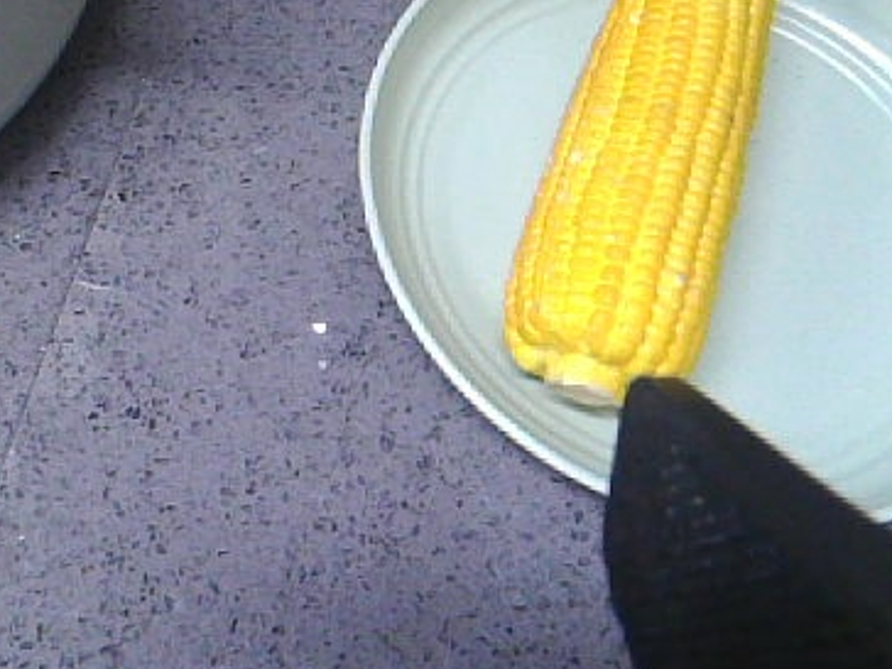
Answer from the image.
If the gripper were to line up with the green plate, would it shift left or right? right
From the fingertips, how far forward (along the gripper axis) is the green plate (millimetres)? approximately 199 millimetres
